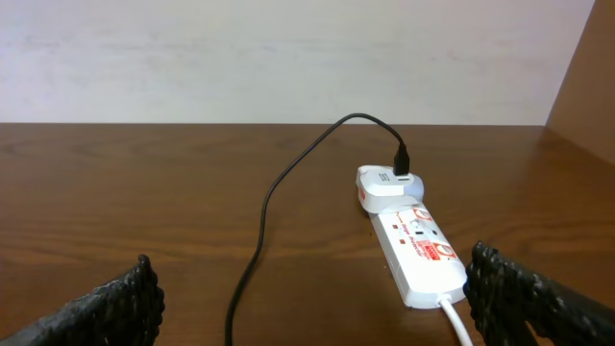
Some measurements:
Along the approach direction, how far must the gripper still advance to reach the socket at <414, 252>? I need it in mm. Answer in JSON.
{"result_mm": 166}
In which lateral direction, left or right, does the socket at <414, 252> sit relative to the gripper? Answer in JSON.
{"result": "right"}
